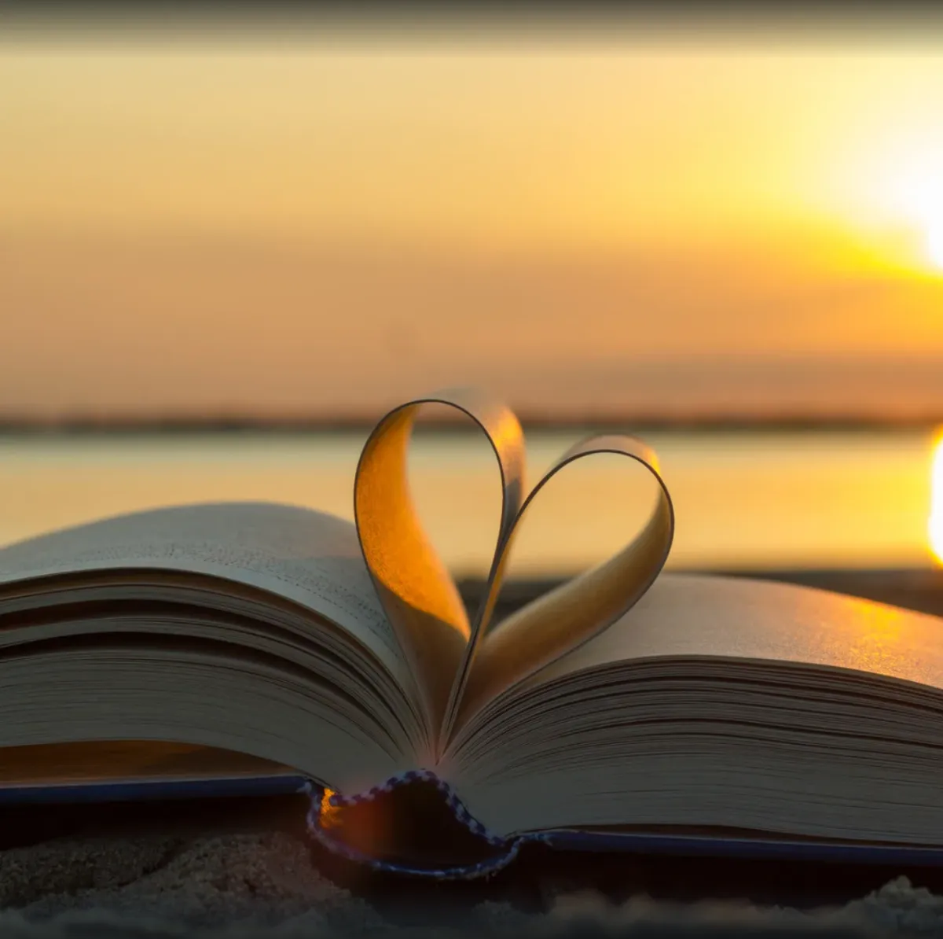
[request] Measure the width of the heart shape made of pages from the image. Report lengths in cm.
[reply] 5.7
